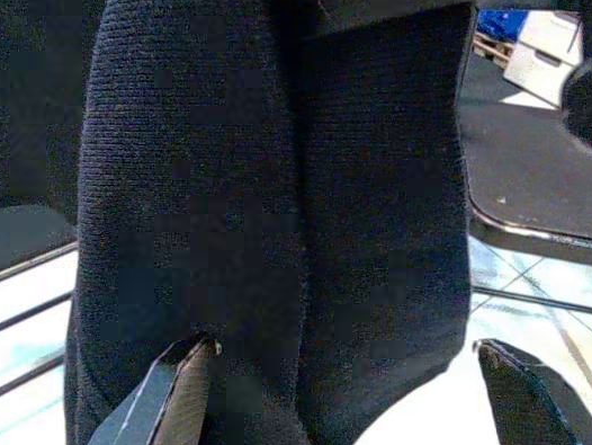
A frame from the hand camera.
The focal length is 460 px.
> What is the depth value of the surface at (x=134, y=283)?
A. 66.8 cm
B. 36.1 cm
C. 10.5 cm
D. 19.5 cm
C.
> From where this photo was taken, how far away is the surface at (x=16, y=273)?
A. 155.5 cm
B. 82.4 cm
B.
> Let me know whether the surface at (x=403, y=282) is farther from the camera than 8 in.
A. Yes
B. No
B.
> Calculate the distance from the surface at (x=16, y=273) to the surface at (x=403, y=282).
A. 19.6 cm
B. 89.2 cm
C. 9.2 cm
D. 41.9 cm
B.
